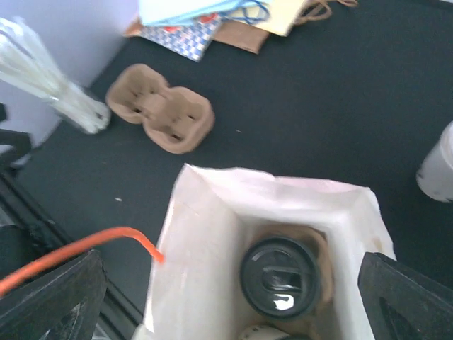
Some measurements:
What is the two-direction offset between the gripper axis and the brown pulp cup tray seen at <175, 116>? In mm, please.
Left 99 millimeters; down 60 millimeters.
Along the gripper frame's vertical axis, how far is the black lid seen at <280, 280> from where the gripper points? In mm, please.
Down 158 millimeters.
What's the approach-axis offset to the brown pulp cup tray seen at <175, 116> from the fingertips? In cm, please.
Around 42.3 centimeters.
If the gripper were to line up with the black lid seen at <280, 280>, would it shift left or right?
Right.
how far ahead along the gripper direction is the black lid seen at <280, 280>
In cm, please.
Around 14.1 centimeters.
